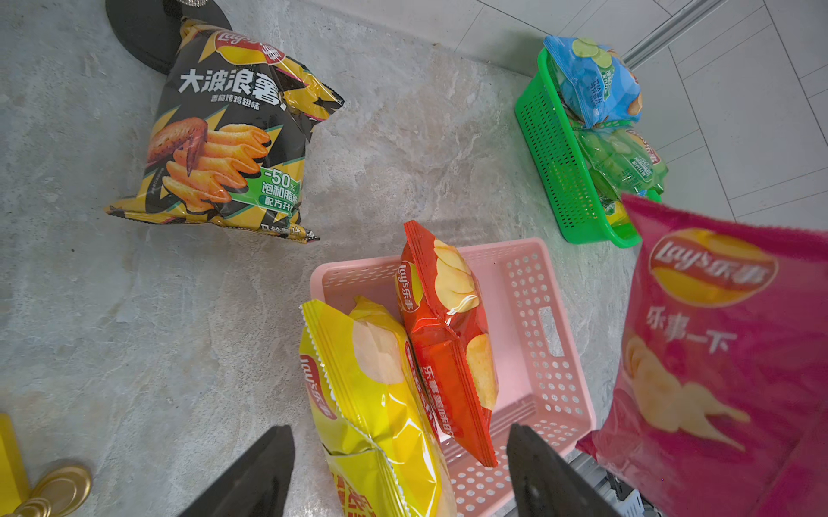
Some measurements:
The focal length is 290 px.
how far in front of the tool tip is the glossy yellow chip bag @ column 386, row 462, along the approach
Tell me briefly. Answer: Looks like 1.2 in.
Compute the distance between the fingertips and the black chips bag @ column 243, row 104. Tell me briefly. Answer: 10.9 in in a straight line.
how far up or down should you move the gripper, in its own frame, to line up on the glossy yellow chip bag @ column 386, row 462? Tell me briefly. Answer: 2.4 in down relative to the gripper axis.
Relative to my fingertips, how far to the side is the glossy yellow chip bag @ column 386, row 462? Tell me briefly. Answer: Best guess: 0.3 in to the left.
